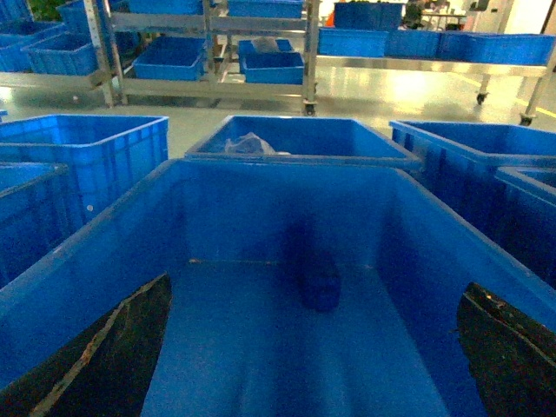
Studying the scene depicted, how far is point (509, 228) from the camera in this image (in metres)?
0.477

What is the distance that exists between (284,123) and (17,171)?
61.8cm

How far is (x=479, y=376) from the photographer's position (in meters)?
0.091

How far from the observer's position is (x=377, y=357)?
370 mm

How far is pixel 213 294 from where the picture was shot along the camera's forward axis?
460 millimetres

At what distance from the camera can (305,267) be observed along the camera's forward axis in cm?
45.8

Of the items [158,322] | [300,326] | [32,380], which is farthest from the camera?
[300,326]

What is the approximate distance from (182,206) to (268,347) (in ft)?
0.764

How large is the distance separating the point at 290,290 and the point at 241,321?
0.278ft

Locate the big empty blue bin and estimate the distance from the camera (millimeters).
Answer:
(105, 261), 283 millimeters

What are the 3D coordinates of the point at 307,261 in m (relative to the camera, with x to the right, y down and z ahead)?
(0.028, 0.062, 0.467)

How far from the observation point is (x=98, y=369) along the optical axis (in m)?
0.069

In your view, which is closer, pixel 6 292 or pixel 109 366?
pixel 109 366

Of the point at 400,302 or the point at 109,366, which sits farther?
the point at 400,302

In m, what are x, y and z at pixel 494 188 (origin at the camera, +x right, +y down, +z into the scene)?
(0.305, -0.039, 0.509)

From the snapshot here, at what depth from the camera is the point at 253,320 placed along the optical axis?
1.378 ft

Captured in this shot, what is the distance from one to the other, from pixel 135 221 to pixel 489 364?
32.7 centimetres

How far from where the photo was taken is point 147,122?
93.7cm
